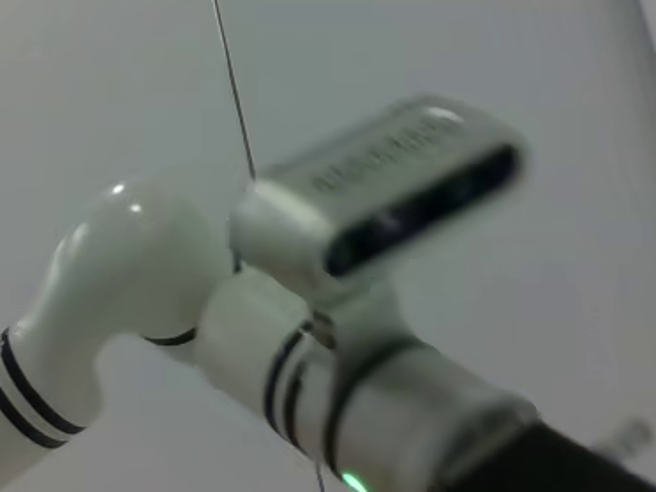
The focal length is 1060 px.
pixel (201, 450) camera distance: 32.2 in
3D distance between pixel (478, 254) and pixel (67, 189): 13.3 in
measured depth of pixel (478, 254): 34.7 in
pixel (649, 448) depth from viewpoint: 34.2 in
